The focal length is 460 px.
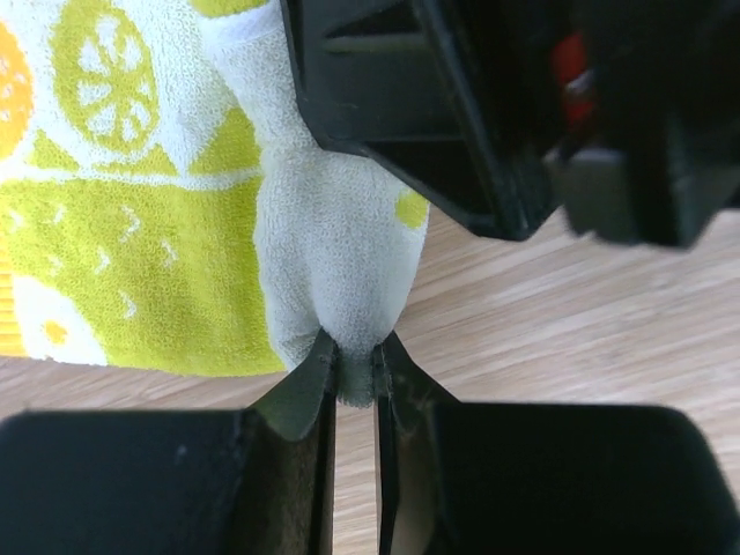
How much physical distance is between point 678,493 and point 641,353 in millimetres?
131

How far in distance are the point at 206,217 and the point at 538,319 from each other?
10.5 centimetres

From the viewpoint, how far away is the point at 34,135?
0.13 metres

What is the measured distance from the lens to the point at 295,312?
0.437 ft

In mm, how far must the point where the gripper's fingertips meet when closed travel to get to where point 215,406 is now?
73

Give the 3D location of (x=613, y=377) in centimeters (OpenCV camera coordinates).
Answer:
(7.9, 3.2, 14.8)

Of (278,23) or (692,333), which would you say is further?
(692,333)

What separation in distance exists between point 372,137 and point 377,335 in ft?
0.19

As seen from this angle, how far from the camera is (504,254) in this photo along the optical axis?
13.8 centimetres

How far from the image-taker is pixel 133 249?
0.13 m

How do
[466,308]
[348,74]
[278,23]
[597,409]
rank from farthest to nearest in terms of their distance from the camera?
1. [466,308]
2. [278,23]
3. [348,74]
4. [597,409]

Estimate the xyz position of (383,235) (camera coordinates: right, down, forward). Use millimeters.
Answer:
(3, -12, 122)

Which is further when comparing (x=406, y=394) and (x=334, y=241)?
(x=334, y=241)

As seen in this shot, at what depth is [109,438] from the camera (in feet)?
0.10

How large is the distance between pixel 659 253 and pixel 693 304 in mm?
20

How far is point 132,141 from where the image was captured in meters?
0.12

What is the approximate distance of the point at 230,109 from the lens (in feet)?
0.38

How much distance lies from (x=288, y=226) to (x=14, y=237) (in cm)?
8.9

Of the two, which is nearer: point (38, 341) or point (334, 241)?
point (334, 241)

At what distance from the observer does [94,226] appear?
0.13m

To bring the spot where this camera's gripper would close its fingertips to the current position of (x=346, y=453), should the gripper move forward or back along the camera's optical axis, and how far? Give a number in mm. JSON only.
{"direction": "forward", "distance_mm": 30}

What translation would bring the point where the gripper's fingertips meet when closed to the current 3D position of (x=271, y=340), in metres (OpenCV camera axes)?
(-0.028, 0.001, -0.007)

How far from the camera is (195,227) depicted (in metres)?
0.13

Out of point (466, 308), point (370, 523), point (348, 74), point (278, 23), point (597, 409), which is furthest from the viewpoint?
point (370, 523)

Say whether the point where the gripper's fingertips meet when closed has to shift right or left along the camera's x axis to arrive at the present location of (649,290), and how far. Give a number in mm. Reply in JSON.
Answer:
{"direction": "right", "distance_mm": 87}

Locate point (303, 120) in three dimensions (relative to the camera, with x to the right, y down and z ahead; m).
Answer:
(-0.016, -0.039, 0.110)

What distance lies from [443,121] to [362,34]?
0.065 ft
